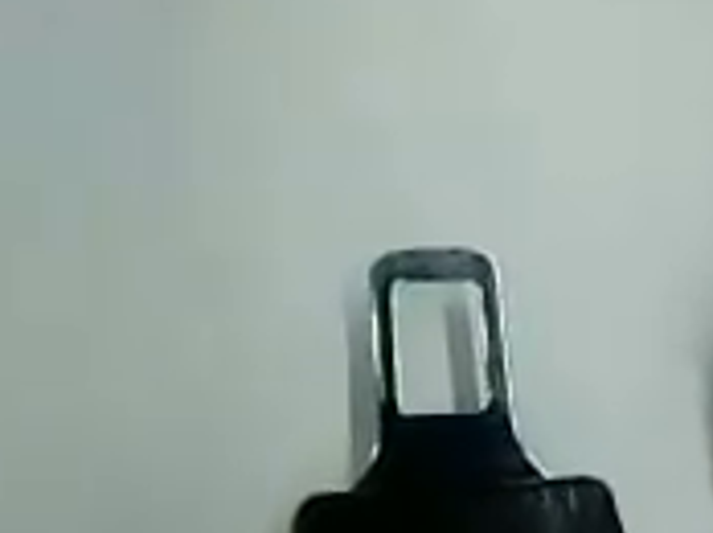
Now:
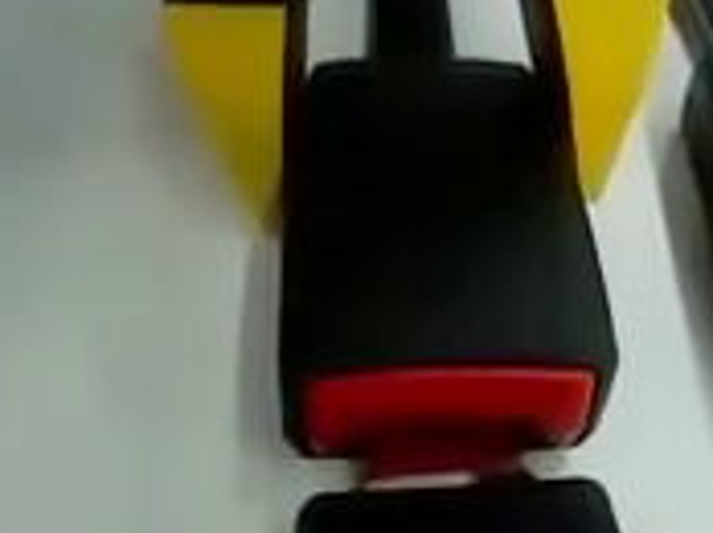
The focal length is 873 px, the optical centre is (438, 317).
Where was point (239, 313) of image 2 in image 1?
out of view
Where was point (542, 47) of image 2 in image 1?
out of view
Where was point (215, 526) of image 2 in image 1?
out of view
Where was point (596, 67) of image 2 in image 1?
out of view
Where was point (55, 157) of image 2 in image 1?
out of view
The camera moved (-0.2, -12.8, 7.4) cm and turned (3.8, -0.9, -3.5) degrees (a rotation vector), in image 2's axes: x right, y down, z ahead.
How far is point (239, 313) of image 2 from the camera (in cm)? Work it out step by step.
In image 1: out of view, so can't triangulate
Depth ~ 16.3 cm
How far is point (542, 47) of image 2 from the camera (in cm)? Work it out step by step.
In image 1: out of view, so can't triangulate
Depth ~ 14.7 cm
